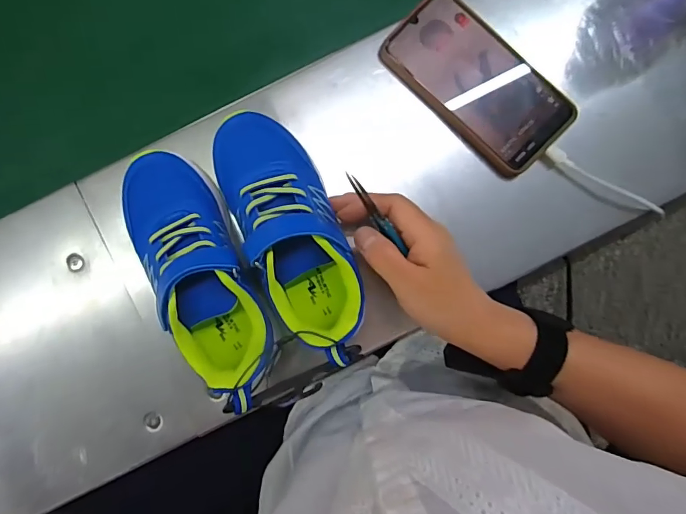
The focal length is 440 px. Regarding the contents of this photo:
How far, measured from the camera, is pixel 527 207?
39.9 cm

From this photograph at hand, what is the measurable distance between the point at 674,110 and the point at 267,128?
34.6cm

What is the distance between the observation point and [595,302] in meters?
1.116

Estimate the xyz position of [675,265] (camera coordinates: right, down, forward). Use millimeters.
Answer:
(754, 15, 1123)

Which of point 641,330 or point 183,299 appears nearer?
point 183,299

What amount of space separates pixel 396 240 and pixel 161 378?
0.230 meters

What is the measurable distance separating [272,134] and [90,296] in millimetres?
209

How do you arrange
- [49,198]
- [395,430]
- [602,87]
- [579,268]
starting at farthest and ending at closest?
1. [579,268]
2. [602,87]
3. [49,198]
4. [395,430]

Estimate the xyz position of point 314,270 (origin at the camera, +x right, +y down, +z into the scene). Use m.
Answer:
(-0.025, 0.010, 0.354)

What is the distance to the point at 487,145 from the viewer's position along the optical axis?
373mm

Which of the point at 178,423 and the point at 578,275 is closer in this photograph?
the point at 178,423

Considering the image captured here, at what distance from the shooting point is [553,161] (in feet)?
1.259

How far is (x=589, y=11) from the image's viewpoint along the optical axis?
0.395 meters

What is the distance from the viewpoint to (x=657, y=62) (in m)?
0.406

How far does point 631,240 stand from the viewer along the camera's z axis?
3.698ft

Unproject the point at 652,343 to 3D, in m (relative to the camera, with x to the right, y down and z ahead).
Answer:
(0.705, 0.196, 1.130)

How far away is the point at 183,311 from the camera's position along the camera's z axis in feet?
1.029

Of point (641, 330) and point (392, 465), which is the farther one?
point (641, 330)

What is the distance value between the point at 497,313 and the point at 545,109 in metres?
0.179

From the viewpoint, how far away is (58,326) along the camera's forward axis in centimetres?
35.6

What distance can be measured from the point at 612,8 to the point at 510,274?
0.243 m

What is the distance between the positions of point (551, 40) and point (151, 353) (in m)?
0.438

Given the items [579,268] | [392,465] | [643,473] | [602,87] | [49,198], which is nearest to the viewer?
[643,473]
